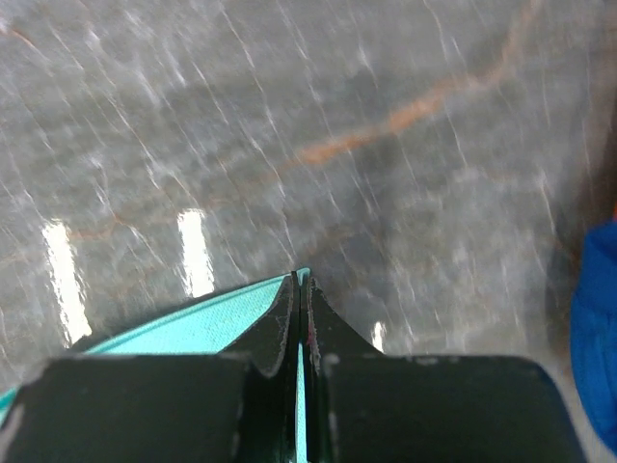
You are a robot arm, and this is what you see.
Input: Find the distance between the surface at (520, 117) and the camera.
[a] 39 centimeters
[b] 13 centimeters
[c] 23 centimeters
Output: [b]
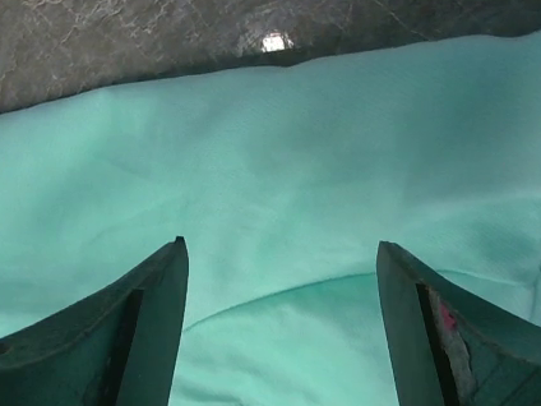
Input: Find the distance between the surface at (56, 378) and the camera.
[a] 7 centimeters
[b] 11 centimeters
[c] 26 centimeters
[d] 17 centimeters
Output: [a]
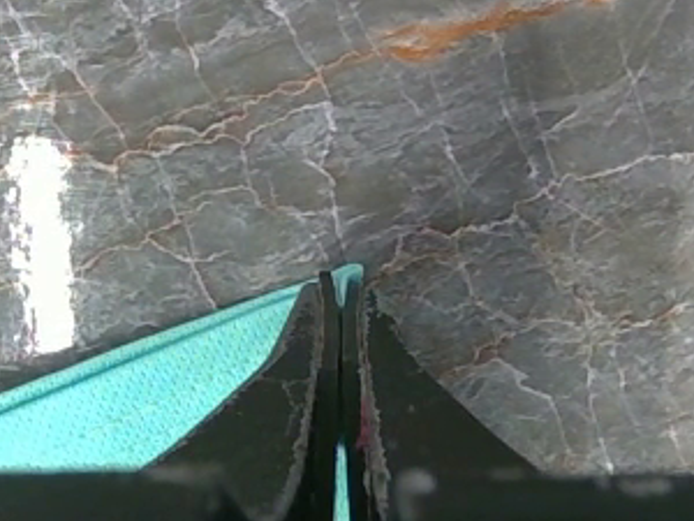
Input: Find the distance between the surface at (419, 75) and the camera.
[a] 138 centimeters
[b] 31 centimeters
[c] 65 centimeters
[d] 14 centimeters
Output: [d]
